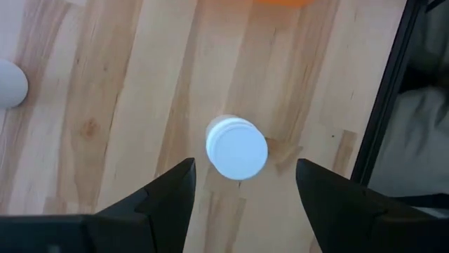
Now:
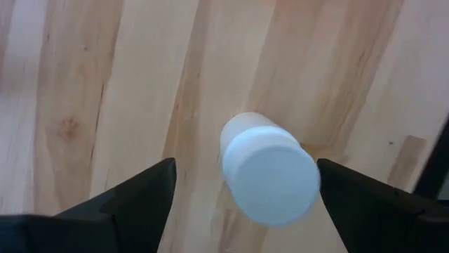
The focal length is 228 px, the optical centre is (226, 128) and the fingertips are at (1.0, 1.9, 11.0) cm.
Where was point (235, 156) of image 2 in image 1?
[212, 140]
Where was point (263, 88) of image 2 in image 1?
[237, 95]
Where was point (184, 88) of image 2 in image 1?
[178, 96]
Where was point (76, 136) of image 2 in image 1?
[94, 135]
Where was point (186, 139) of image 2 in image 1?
[180, 136]
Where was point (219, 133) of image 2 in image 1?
[204, 131]
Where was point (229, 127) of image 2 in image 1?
[211, 124]
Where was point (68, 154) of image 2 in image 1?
[87, 149]
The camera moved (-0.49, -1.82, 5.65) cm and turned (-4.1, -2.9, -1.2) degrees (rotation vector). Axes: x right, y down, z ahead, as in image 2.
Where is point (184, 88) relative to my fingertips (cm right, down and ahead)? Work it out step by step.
Same point in image 1: (178, 96)
Lens distortion: small
Corrected for the turn = (178, 96) rotated by (4.1, 2.9, 1.2) degrees = (190, 79)
Shift in y = 79 - 88 = -9 px, too small to triangulate
Depth ≈ 16.1 cm
Right of the camera = (x - centre x) * depth / focal length = (184 - 226) * 16.1 / 228 = -3.0 cm
Down from the camera = (y - centre y) * depth / focal length = (88 - 128) * 16.1 / 228 = -2.8 cm
From the fingertips = (right, down, depth) - fingertips = (-3.0, -2.8, 16.1) - (1.0, 1.9, 11.0) = (-4.0, -4.7, 5.1) cm
Between the fingers? no
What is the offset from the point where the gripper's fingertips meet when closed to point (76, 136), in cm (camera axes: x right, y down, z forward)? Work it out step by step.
Same point in image 1: (94, 135)
Lens distortion: small
Corrected for the turn = (94, 135) rotated by (4.1, 2.9, 1.2) degrees = (109, 116)
Shift in x = 109 - 76 = 33 px
Pixels from centre = 109 - 226 = -117 px
Depth = (focal length * move right - pixels from centre * move ahead) / shift = (228 * (-0.49) - (-117) * 5.65) / 33 = (-111.72 - (-661.05)) / 33 = 549.33 / 33 = 16.6 cm
Right of the camera = (x - centre x) * depth / focal length = (76 - 226) * 16.6 / 228 = -10.9 cm
Down from the camera = (y - centre y) * depth / focal length = (136 - 128) * 16.6 / 228 = 0.6 cm
From the fingertips = (right, down, depth) - fingertips = (-10.9, 0.6, 16.6) - (1.0, 1.9, 11.0) = (-11.9, -1.3, 5.6) cm
Between the fingers? no
